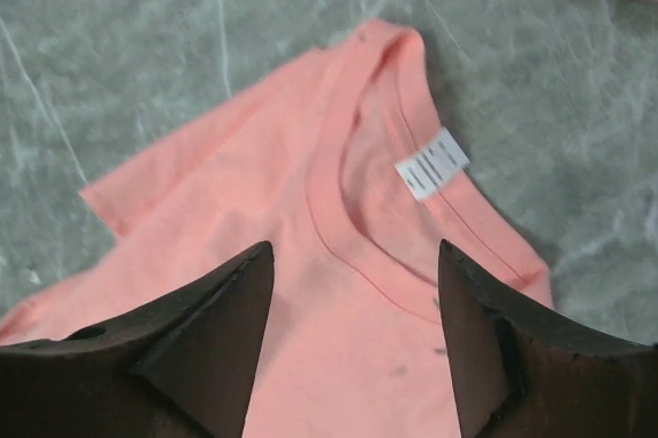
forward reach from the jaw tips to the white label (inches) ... 3.8
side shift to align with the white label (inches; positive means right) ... 1.4
